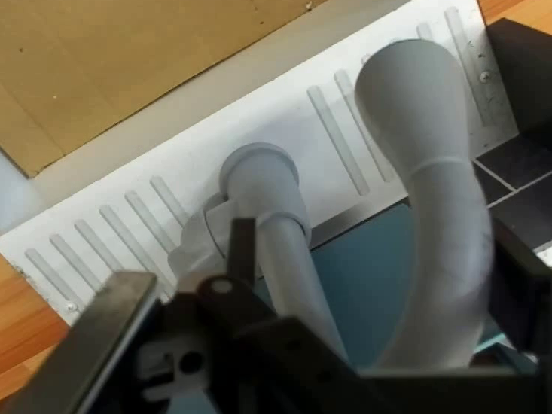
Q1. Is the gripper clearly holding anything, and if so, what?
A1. It isn't clear that the gripper is holding anything, as its dark parts at the bottom are blurry and overlap the view of the grey pipes.

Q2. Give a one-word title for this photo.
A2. Plumbing

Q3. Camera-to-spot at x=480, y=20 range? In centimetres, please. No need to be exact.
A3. 32 cm

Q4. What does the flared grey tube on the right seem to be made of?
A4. It seems to be made of smooth plastic.

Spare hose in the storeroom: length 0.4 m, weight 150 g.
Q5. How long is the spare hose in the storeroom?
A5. The spare hose is 0.4 m long.

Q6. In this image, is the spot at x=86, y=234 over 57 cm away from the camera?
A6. nope

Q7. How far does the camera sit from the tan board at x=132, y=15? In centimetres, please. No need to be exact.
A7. 38 cm

